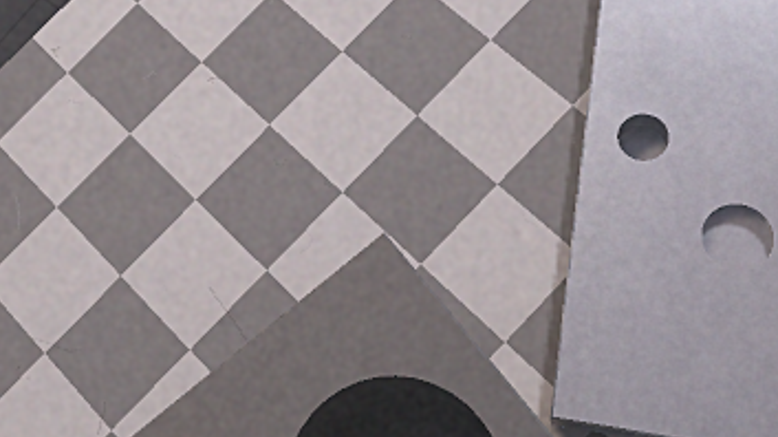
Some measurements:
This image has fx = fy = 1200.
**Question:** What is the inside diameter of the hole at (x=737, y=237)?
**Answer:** 1.4 cm.

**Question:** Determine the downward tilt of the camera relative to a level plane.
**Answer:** 73 deg.

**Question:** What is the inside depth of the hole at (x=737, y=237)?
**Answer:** 0.3 cm.

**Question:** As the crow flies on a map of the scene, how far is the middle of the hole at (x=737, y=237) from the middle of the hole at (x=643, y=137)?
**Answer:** 2.9 cm.

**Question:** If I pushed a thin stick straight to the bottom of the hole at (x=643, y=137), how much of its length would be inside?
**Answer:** 0.8 cm.

